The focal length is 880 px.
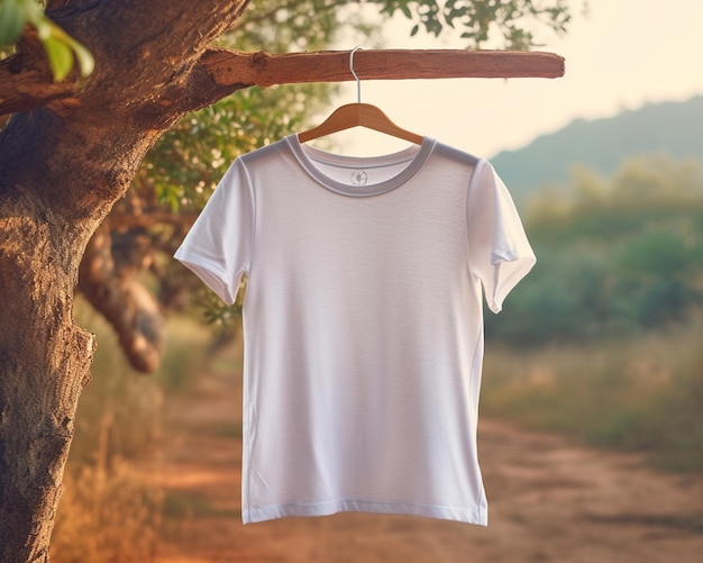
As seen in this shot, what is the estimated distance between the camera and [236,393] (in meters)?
12.2

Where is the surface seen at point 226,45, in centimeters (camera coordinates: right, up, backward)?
(-60, 113, -421)

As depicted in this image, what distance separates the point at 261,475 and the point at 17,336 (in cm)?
63

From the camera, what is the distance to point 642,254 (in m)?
11.3

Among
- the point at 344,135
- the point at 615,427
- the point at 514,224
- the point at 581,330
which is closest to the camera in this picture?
the point at 514,224

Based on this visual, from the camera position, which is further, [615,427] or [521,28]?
[615,427]

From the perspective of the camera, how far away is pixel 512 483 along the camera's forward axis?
736cm

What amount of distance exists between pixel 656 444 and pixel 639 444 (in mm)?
176

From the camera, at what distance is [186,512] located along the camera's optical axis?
19.4ft

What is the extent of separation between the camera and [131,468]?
6172 millimetres

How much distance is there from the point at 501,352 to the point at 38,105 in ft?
33.8

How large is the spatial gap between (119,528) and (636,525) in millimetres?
3515

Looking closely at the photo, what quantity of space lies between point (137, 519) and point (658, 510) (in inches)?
148

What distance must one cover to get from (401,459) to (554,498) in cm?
529

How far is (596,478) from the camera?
7.45 metres

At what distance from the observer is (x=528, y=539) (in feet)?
19.4

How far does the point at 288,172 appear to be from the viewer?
2.08 m

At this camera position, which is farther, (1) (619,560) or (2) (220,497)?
(2) (220,497)

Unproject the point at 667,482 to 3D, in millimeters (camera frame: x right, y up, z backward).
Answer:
(2562, -1629, -7133)

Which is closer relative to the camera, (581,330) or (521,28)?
(521,28)

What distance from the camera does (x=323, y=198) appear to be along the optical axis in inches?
81.7

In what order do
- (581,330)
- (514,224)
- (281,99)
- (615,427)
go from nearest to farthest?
1. (514,224)
2. (281,99)
3. (615,427)
4. (581,330)

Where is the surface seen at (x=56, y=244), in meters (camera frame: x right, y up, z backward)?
(-0.62, 0.08, -1.84)
